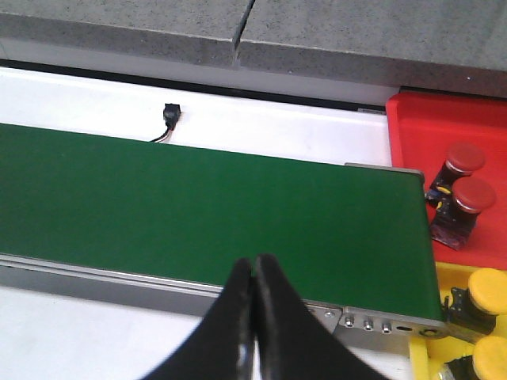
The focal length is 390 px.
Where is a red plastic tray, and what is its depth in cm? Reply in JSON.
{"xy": [426, 122], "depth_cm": 53.2}
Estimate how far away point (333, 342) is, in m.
0.070
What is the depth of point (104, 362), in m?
0.342
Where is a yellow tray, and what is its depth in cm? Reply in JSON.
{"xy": [428, 354], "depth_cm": 34.7}
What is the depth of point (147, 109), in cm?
55.4
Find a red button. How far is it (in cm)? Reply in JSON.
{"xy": [474, 194], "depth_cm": 36.2}
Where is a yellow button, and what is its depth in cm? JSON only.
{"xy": [486, 281], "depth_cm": 30.9}
